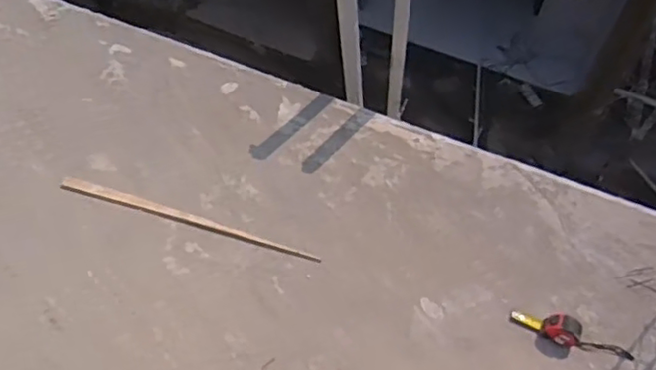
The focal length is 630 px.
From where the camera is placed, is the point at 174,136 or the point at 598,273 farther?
the point at 174,136

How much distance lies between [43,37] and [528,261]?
5.002 feet

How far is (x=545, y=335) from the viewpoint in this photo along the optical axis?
1419 mm

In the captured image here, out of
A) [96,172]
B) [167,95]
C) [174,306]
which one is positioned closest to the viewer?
[174,306]

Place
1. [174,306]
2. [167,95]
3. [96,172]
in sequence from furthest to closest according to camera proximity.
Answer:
[167,95]
[96,172]
[174,306]

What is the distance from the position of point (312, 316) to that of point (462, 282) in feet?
1.22

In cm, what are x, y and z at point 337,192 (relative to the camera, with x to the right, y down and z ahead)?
(2.5, 1.9, 164.3)

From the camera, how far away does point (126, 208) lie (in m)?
1.56

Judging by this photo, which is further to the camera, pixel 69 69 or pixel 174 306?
pixel 69 69

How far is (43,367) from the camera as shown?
4.356 feet

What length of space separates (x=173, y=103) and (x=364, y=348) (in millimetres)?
876

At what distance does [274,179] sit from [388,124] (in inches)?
14.87

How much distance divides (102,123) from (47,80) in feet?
0.81

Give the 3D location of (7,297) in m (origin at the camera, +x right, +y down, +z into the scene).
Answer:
(-0.727, 0.256, 1.434)

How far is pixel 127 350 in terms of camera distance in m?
1.37

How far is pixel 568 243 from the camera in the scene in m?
1.58

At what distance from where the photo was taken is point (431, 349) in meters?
1.40

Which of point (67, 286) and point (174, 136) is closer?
point (67, 286)

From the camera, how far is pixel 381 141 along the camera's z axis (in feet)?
5.72

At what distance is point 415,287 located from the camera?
1493mm

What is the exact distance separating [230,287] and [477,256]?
605mm

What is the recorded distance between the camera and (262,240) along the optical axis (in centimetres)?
154.5

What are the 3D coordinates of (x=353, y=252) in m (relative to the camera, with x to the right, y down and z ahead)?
(0.062, 0.163, 1.539)
